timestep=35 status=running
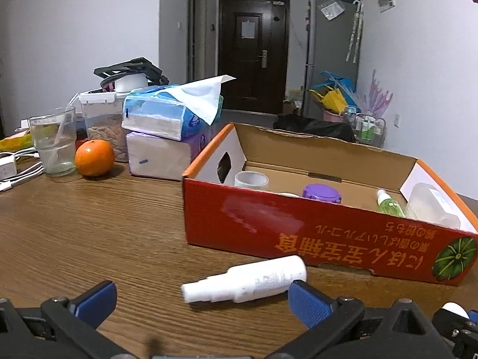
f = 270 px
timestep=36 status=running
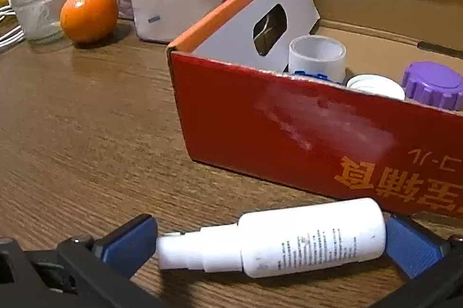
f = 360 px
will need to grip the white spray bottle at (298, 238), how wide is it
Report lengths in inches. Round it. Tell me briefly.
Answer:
Just about 1 inch.
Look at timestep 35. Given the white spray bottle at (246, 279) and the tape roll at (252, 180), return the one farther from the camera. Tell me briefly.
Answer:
Looks like the tape roll.
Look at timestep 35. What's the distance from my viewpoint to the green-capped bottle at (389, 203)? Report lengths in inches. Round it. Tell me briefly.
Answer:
Looks like 11 inches.
